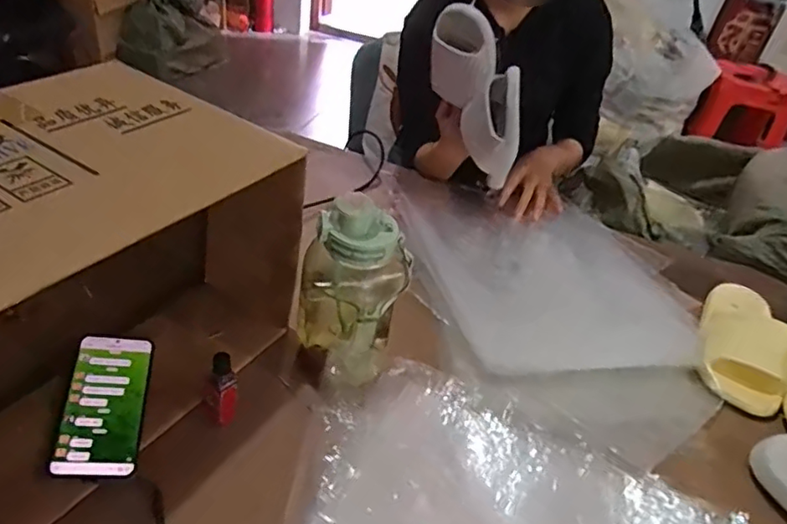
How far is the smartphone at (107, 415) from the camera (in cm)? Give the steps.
Edges: (111, 336), (90, 477)
Physical span across the line of sight ≈ 14.0 cm
Span in pixels = sqrt((111 - 90)^2 + (477 - 336)^2) = 143 px
Focal length ≈ 590 px
Distance = focal length * physical span / span in pixels = 590 * 14.0 / 143 = 57.8 cm
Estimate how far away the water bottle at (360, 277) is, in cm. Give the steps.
Edges: (381, 208), (321, 374)
Physical span across the line of sight ≈ 18.4 cm
Span in pixels = sqrt((381 - 321)^2 + (374 - 208)^2) = 177 px
Distance = focal length * physical span / span in pixels = 590 * 18.4 / 177 = 61.3 cm
